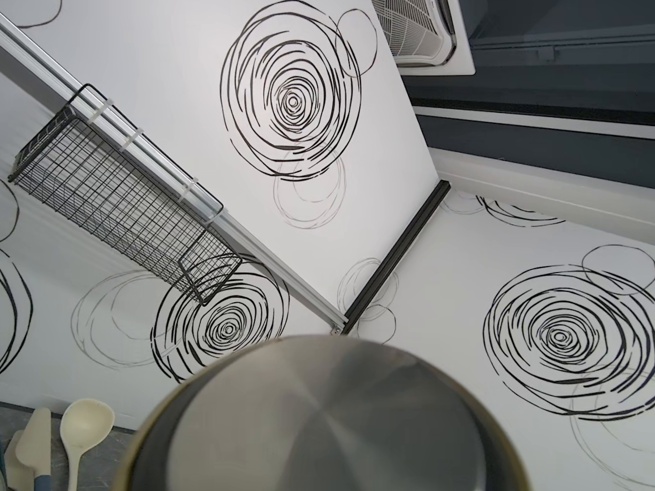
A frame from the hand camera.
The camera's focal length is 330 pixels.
The spot at (133, 43) has a depth from the camera of 49 centimeters.
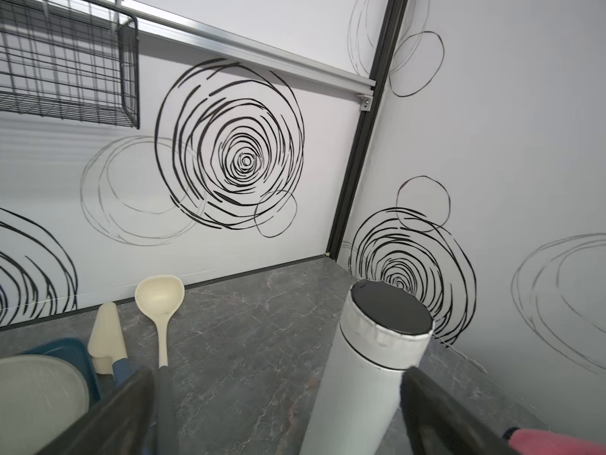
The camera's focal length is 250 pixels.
The spot at (345, 390) has a depth from the camera of 20 centimeters.
